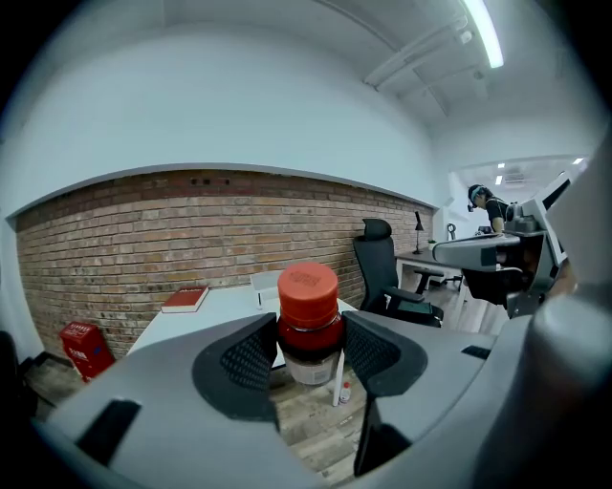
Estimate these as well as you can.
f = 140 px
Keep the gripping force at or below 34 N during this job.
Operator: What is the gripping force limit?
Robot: The gripping force limit is 34 N.
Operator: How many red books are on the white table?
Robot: There is one red book on the white table.
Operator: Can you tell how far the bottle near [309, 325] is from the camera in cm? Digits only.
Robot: 8
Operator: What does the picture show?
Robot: A gripper holds a red-capped container in an office with a brick wall, a white table, a black office chair and a person in the background.
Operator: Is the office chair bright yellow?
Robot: No, it's black.
